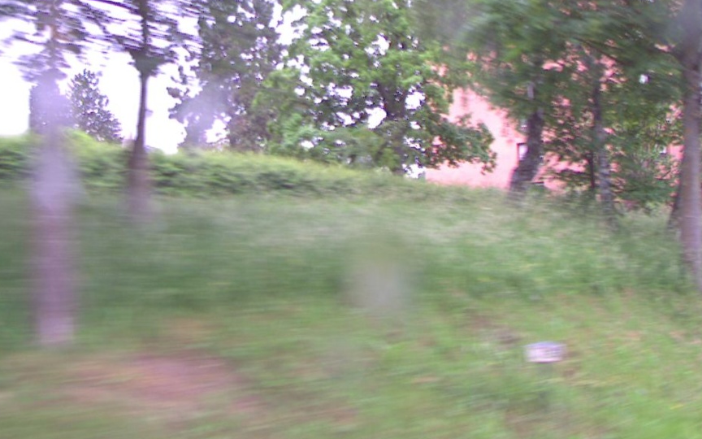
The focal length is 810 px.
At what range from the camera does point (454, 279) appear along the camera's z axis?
351 inches

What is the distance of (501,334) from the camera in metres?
8.38

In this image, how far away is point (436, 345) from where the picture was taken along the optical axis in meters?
7.42

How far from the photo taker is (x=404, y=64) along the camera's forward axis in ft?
101

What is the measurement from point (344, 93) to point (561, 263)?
76.9 feet

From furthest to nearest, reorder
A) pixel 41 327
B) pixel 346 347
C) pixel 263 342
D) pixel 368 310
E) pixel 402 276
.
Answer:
pixel 402 276
pixel 368 310
pixel 346 347
pixel 263 342
pixel 41 327

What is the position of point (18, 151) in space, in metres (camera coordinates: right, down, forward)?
(-6.86, -1.34, 16.03)

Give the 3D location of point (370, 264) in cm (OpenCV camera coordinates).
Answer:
(18, 43, 812)

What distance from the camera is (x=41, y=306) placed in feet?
16.9

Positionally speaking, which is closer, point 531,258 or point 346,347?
point 346,347

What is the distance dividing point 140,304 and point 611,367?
4785 millimetres

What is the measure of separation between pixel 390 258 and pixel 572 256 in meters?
3.59

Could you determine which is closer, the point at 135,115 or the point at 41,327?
the point at 41,327

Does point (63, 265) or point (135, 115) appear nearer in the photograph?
point (63, 265)

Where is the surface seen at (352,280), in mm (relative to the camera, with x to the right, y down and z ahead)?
(-5, 592, 8085)

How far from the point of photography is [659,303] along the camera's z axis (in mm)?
11155

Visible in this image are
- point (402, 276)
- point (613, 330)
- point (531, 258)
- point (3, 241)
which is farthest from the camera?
point (531, 258)

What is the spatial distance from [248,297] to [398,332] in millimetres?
1509

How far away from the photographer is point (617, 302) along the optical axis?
34.7ft

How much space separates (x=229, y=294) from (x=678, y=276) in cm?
754

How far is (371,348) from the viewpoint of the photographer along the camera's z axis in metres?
6.96

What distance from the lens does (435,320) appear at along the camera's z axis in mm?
7994

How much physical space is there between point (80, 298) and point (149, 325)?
0.73 metres
